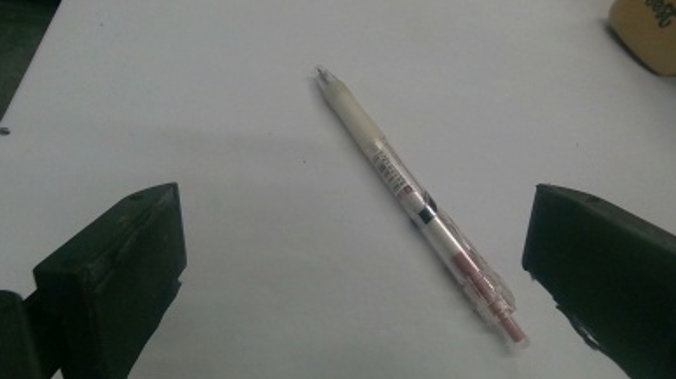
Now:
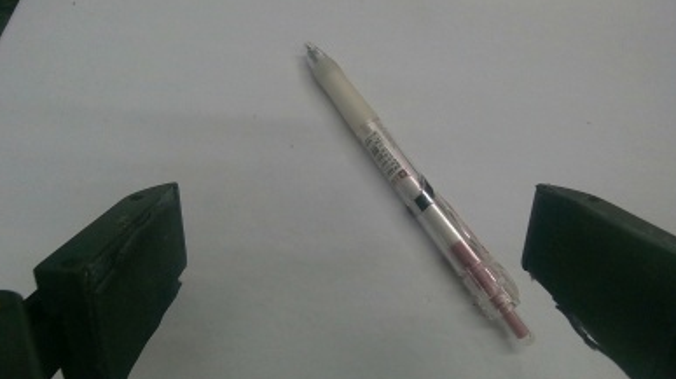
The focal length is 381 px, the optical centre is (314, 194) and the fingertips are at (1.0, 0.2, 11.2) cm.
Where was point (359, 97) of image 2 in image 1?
[367, 117]
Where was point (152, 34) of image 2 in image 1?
[174, 54]
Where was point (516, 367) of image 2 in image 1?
[513, 369]
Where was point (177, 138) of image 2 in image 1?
[197, 152]
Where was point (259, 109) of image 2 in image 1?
[273, 126]
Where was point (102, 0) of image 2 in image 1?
[127, 22]
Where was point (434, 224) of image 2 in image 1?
[436, 236]
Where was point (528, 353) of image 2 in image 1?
[524, 356]
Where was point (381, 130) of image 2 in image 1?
[388, 148]
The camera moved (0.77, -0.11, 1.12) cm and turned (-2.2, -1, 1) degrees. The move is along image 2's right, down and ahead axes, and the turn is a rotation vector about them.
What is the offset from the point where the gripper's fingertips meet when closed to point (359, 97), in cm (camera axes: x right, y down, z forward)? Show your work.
Same point in image 1: (367, 117)
Lens distortion: small
With the camera's turn undone = (367, 117) rotated by (2.2, 1, -1) degrees = (373, 100)
Parallax in x = 373 - 359 = 14 px
Pixels from centre = 373 - 314 = 59 px
Depth = (focal length × move right - pixels from centre × move ahead) / parallax = (381 × 0.77 - 59 × 1.12) / 14 = (293.37 - 66.08) / 14 = 227.29 / 14 = 16.2 cm
Right of the camera = (x - centre x) × depth / focal length = (359 - 314) × 16.2 / 381 = 1.9 cm
Down from the camera = (y - centre y) × depth / focal length = (97 - 194) × 16.2 / 381 = -4.1 cm
Offset = (right, down, depth) - fingertips = (1.9, -4.1, 16.2) - (1.0, 0.2, 11.2) = (0.9, -4.3, 5.0) cm
Between the fingers? no
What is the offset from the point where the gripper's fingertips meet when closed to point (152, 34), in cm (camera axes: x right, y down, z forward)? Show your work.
Same point in image 1: (174, 54)
Lens distortion: small
With the camera's turn undone = (174, 54) rotated by (2.2, 1, -1) degrees = (177, 41)
Parallax in x = 177 - 152 = 25 px
Pixels from centre = 177 - 314 = -137 px
Depth = (focal length × move right - pixels from centre × move ahead) / parallax = (381 × 0.77 - (-137) × 1.12) / 25 = (293.37 - (-153.44)) / 25 = 446.81 / 25 = 17.9 cm
Right of the camera = (x - centre x) × depth / focal length = (152 - 314) × 17.9 / 381 = -7.6 cm
Down from the camera = (y - centre y) × depth / focal length = (34 - 194) × 17.9 / 381 = -7.5 cm
Offset = (right, down, depth) - fingertips = (-7.6, -7.5, 17.9) - (1.0, 0.2, 11.2) = (-8.6, -7.7, 6.7) cm
Between the fingers? no
